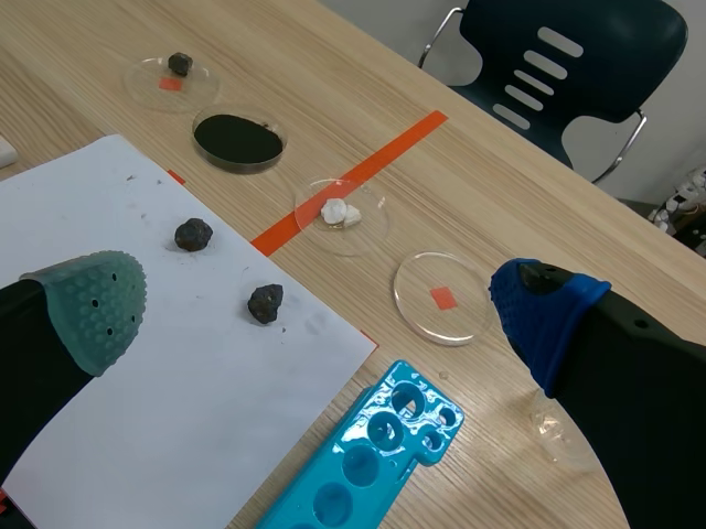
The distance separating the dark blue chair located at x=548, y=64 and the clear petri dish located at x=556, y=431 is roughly 97 centimetres.
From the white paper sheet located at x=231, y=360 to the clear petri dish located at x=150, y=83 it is 31 centimetres.
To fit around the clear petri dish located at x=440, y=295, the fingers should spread 9 centimetres.
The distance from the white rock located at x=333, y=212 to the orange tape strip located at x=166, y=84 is 23 centimetres.
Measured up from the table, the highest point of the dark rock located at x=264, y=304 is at 2 centimetres.
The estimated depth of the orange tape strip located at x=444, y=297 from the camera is 38 centimetres.
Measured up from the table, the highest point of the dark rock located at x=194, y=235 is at 2 centimetres.
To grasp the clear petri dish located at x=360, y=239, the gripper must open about 9 centimetres.
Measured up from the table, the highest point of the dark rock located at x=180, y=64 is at 2 centimetres.
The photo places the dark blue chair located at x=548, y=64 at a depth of 102 centimetres.
